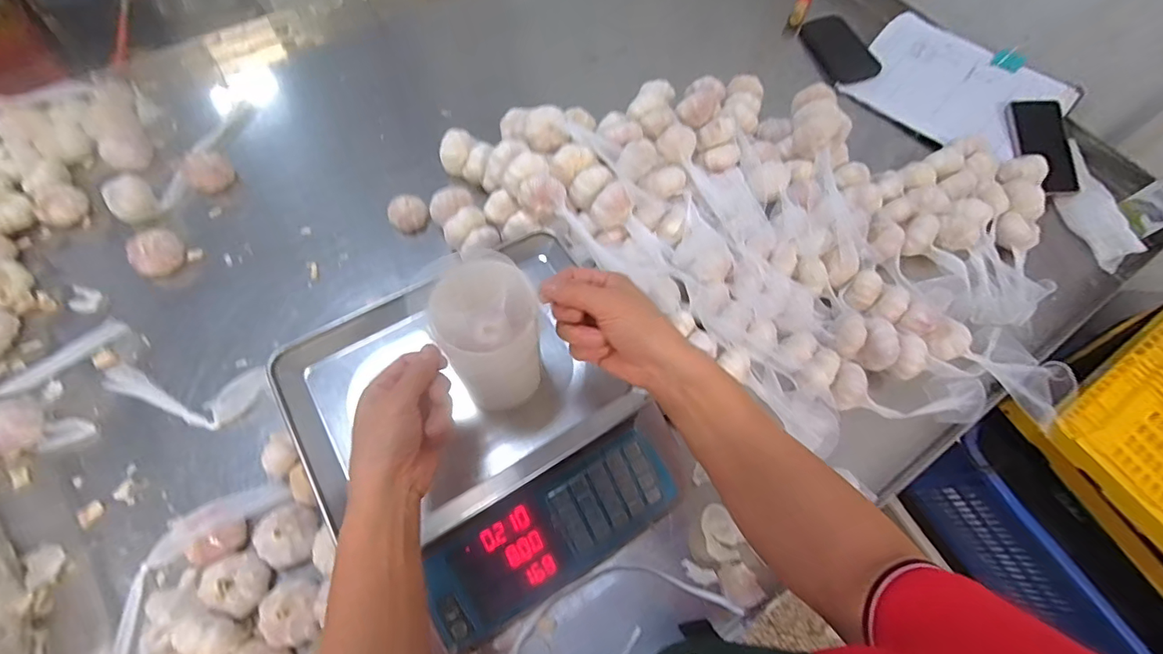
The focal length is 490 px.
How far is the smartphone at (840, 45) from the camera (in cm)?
87.8
